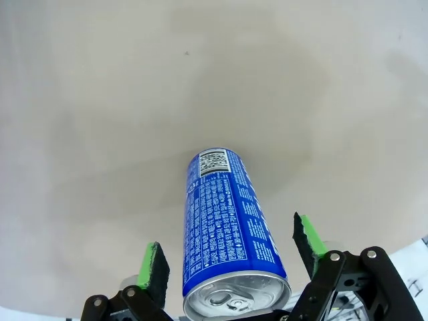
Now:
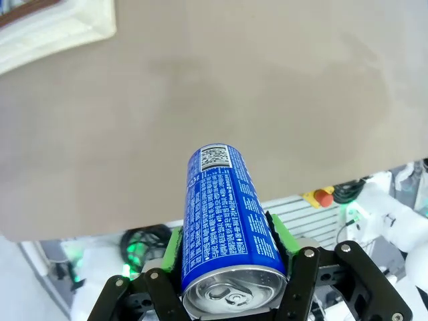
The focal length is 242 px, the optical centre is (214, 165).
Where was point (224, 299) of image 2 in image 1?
moved
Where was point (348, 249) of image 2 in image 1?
on the gripper
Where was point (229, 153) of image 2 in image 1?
moved
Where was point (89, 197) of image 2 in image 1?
[39, 288]
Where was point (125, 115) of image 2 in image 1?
[33, 227]
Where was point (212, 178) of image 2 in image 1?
moved
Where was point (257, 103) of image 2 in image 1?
hidden
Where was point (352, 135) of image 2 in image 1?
[379, 220]
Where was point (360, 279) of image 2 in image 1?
on the gripper
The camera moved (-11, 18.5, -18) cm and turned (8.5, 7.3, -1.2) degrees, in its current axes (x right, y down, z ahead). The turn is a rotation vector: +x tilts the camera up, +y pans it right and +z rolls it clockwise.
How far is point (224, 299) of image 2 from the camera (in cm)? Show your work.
In image 1: it moved, so can't triangulate
Estimated depth ≈ 10.5 cm
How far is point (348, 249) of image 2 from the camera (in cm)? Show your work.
In image 1: it moves with the camera, so can't triangulate
Estimated depth ≈ 10.4 cm
